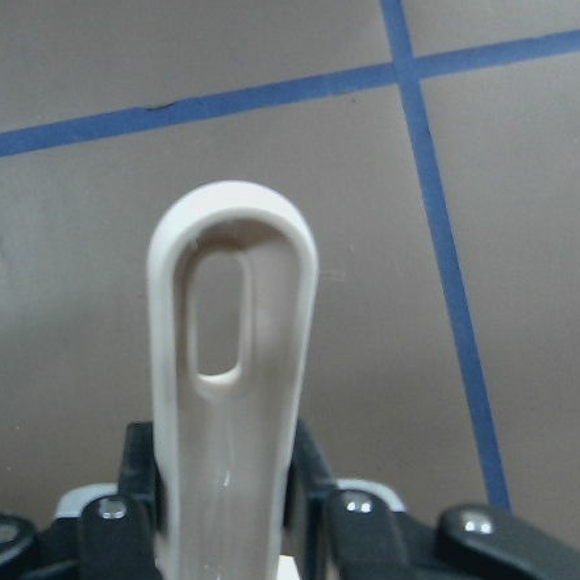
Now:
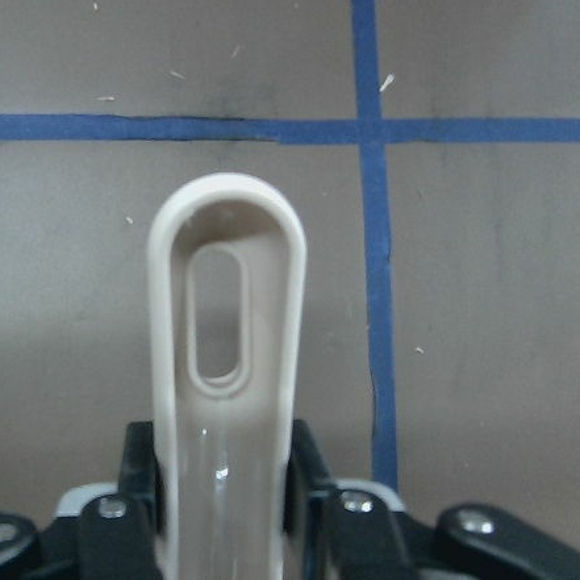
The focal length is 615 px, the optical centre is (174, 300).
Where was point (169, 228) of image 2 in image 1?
moved
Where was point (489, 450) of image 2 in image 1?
[29, 450]
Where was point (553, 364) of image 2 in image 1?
[77, 359]
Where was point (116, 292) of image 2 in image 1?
out of view
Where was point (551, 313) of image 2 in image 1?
[67, 311]
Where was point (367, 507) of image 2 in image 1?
on the gripper
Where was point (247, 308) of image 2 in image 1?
moved
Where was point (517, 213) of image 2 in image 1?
[18, 224]
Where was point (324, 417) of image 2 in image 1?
out of view
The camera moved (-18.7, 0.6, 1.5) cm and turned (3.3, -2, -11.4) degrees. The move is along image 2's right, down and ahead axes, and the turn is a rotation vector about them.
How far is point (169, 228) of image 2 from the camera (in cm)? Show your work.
Match in image 1: it moved, so can't triangulate
Depth ≈ 12.6 cm
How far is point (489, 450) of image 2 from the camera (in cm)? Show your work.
Match in image 1: (29, 450)
Lens distortion: small
Without the rotation = (29, 450) rotated by (-3.3, 2, 11.4) degrees = (19, 457)
Shift in x = 19 - 489 = -470 px
Pixels from centre = 19 - 174 = -155 px
Depth = (focal length × move right - pixels from centre × move ahead) / shift = (615 × (-18.7) - (-155) × 1.5) / (-470) = (-11500.5 - (-232.5)) / (-470) = -11268 / (-470) = 24.0 cm
